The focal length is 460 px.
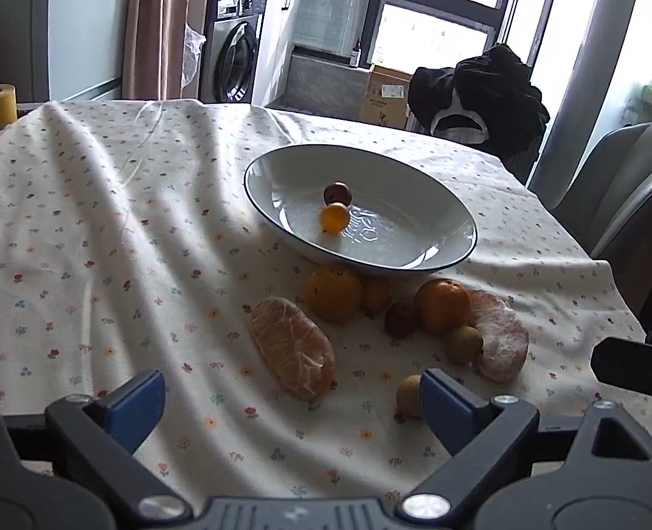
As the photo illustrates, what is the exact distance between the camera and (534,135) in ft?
4.015

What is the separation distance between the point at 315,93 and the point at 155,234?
2734 mm

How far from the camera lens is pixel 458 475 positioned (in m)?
0.068

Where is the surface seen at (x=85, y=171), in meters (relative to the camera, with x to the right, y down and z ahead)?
(-0.225, -0.088, 0.376)

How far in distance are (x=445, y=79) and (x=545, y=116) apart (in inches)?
13.65

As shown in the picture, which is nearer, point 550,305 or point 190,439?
point 190,439

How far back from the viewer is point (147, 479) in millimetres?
64

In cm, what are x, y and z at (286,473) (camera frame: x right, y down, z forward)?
(-1.9, 10.5, 21.1)

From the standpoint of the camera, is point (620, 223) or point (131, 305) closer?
point (131, 305)

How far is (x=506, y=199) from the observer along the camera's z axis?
0.552 metres

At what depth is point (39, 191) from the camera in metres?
0.354

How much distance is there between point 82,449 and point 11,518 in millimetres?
23

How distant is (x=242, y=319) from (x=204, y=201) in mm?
145

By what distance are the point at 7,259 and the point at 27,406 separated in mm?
135

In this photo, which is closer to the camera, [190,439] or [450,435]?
[450,435]

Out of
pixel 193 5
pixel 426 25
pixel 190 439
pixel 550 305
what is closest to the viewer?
pixel 190 439

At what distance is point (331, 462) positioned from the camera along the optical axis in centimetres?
22.1

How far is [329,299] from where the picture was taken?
29.5 cm

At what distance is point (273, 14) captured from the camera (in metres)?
2.123

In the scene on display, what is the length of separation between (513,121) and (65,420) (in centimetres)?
137.6

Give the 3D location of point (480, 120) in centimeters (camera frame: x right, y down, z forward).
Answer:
(46.8, -43.1, 125.4)

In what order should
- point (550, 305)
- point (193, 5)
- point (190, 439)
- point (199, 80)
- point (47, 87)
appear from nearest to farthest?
1. point (190, 439)
2. point (550, 305)
3. point (47, 87)
4. point (193, 5)
5. point (199, 80)

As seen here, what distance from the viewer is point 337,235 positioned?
0.386 meters
